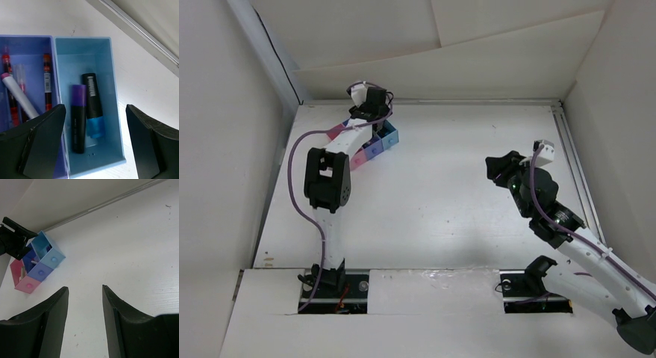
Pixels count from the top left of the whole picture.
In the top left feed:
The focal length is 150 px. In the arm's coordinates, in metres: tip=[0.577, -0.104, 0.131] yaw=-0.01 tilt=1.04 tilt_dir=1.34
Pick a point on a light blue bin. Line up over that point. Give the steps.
Light blue bin: pixel (109, 123)
Spot straight below the gripper: (79, 107)
Gap right in the image ≈ 0.043 m
Gap up in the image ≈ -0.025 m
Image right, in the arm's axes = (cos(yaw), sin(yaw)) = (cos(-0.01), sin(-0.01)) = (1.000, -0.010)
Image up, in the arm's axes = (-sin(yaw), cos(yaw)) = (0.010, 1.000)
Move = gap right * image right + gap up * image up = 0.043 * (1.000, -0.010) + (-0.025) * (0.010, 1.000) = (0.043, -0.025) m
Target = tip + move = (0.577, -0.104) + (0.043, -0.025) = (0.620, -0.129) m
Distance to move = sqrt(0.043^2 + (-0.025)^2) = 0.050 m
Already lined up (within 0.02 m)? 0.050 >= 0.02, so no
